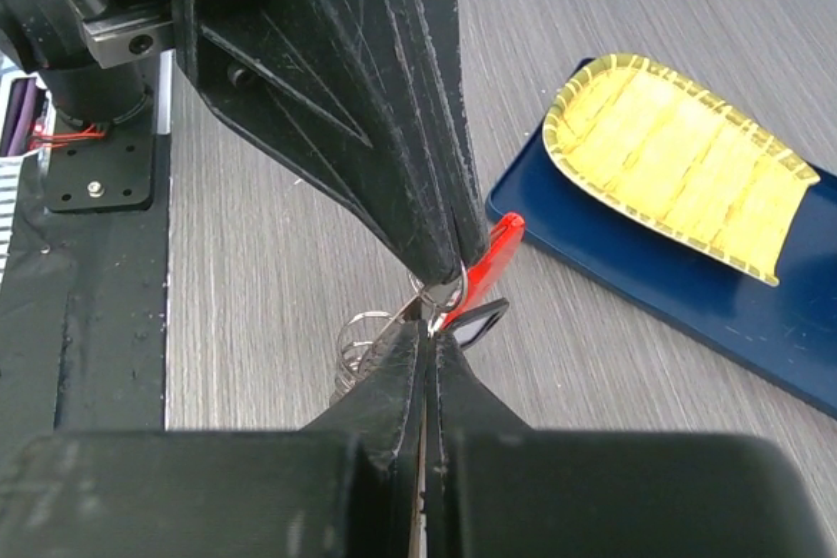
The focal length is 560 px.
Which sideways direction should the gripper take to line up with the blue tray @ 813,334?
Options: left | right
right
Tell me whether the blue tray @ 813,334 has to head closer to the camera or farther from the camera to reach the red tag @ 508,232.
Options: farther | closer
closer
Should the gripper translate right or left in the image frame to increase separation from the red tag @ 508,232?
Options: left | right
left
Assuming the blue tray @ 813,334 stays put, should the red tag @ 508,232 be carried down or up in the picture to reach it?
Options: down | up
down
